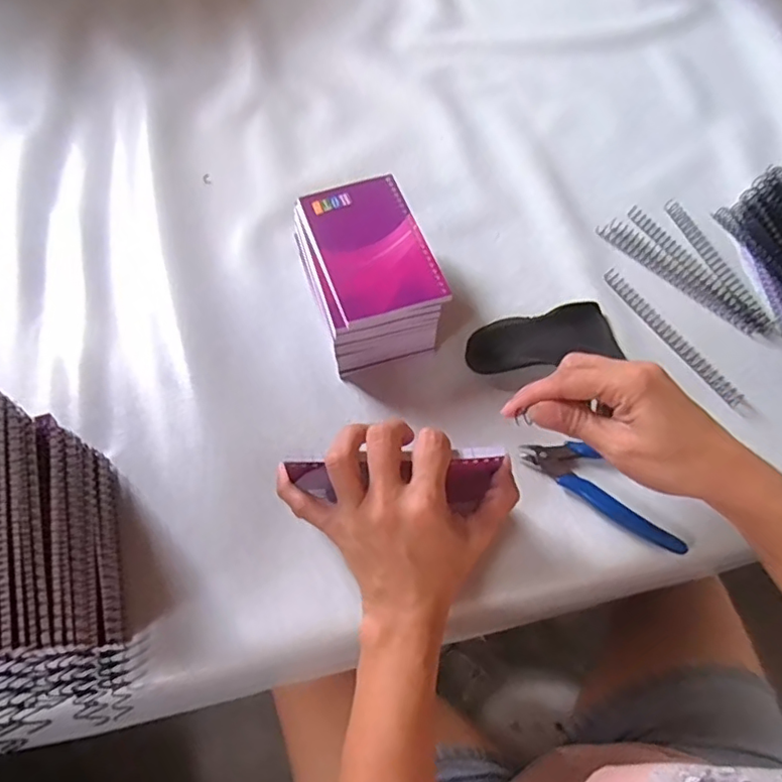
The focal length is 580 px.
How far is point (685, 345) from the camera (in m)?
0.48
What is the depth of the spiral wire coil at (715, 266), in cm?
51.4
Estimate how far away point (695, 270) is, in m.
0.51
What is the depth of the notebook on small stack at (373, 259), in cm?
44.3
